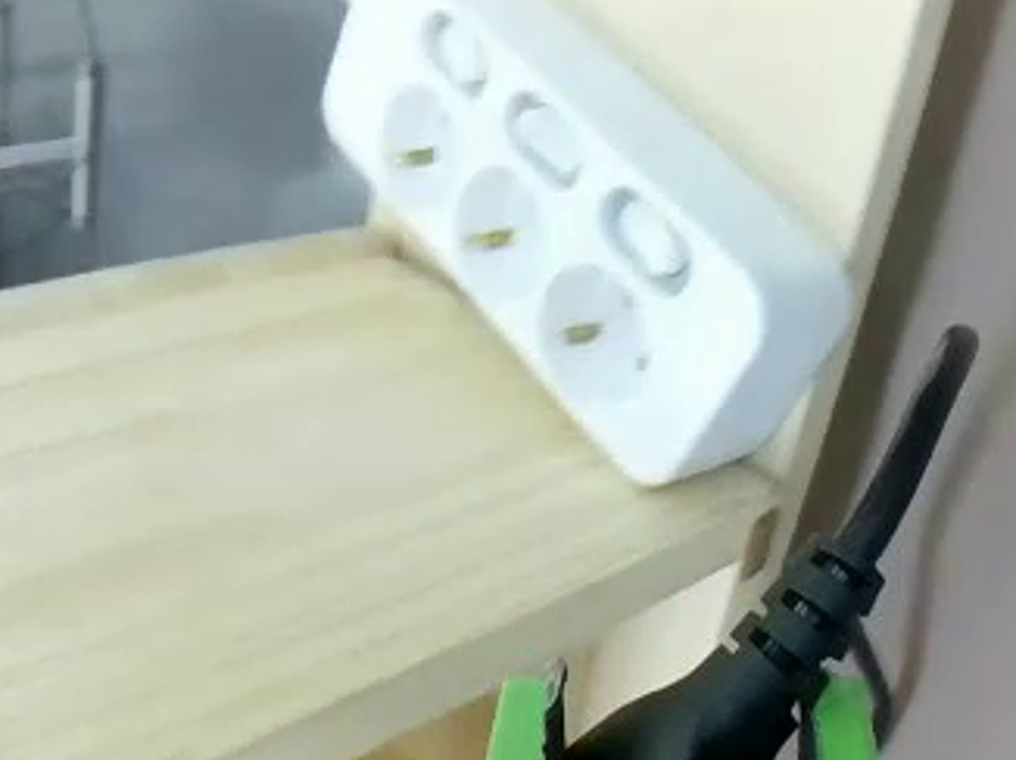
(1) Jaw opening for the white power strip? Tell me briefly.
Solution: Probably around 77 mm.
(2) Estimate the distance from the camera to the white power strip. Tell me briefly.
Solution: Somewhere near 267 mm.
